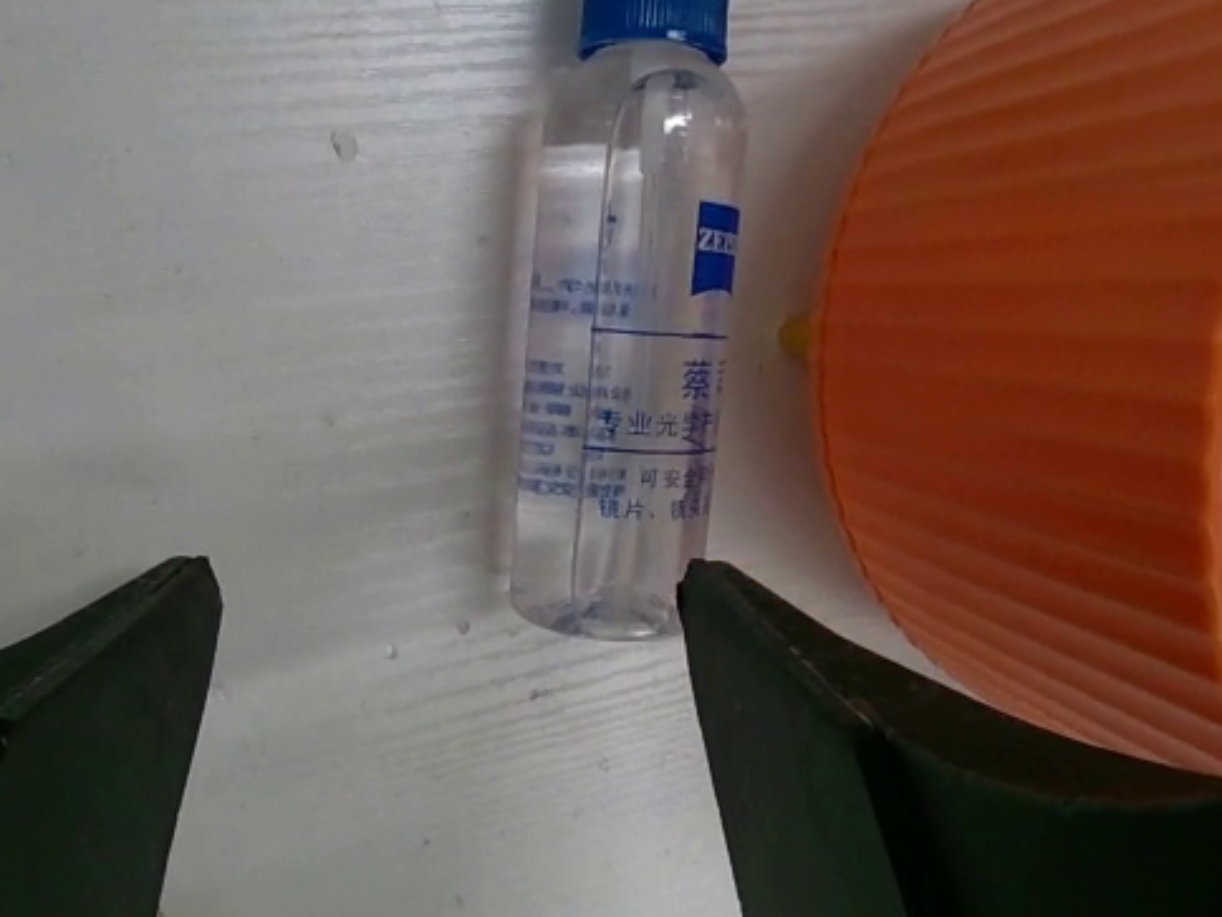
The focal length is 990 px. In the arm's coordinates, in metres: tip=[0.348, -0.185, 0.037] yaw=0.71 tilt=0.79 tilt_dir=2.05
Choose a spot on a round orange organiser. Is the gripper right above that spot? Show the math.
Round orange organiser: at (1049, 344)
Spot straight below the gripper: (422, 547)
Error right in the picture ≈ 0.058 m
Error up in the picture ≈ 0.034 m
Picture right, in the arm's axes = (cos(yaw), sin(yaw)) = (cos(0.71), sin(0.71)) = (0.758, 0.652)
Picture up, in the arm's axes = (-sin(yaw), cos(yaw)) = (-0.652, 0.758)
Move = error right × picture right + error up × picture up = 0.058 × (0.758, 0.652) + 0.034 × (-0.652, 0.758) = (0.022, 0.064) m
New position = tip + move = (0.348, -0.185) + (0.022, 0.064) = (0.370, -0.121) m
Distance to move = √(0.022² + 0.064²) = 0.068 m
Lined up (within 0.02 m)? 0.068 ≥ 0.02, so no
